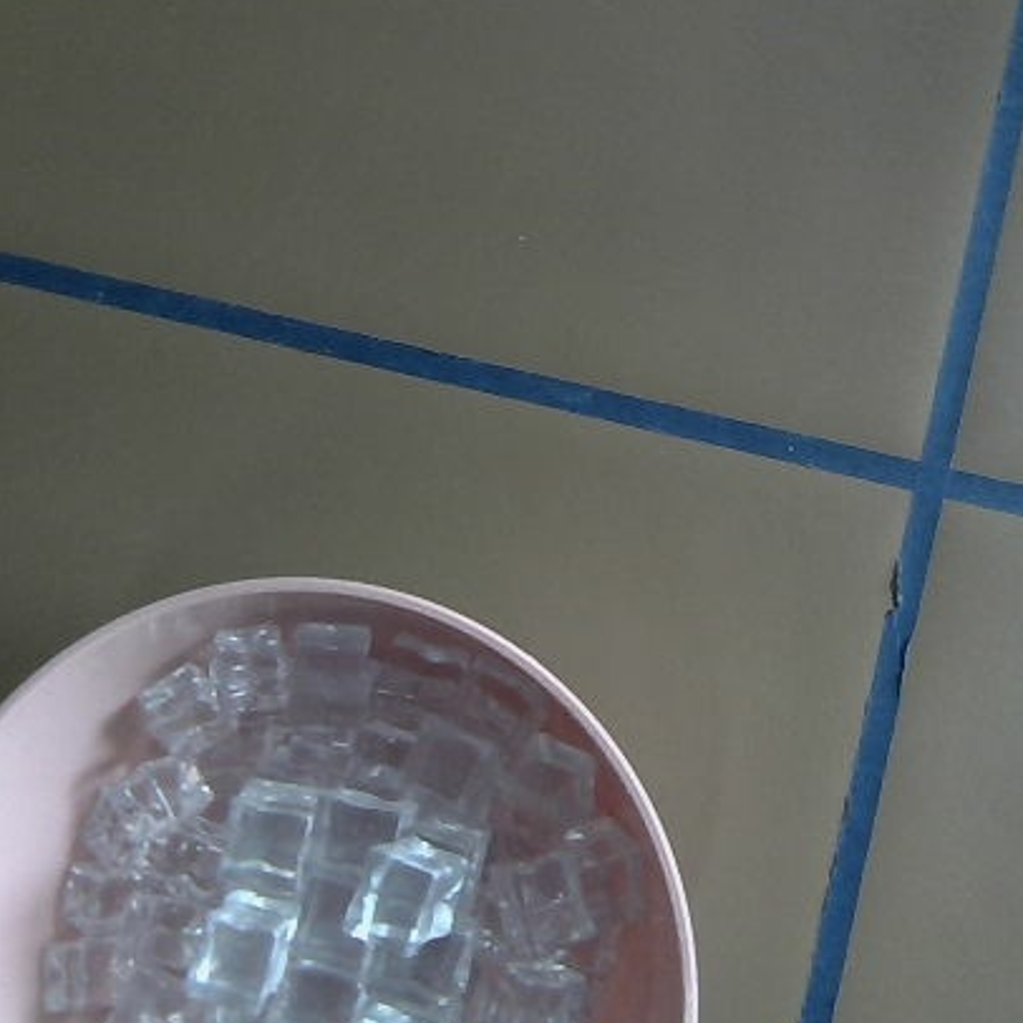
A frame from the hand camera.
The ice at column 245, row 943 measures 2.5 centimeters across.
The camera is separated from the ice at column 245, row 943 by 32.7 centimeters.
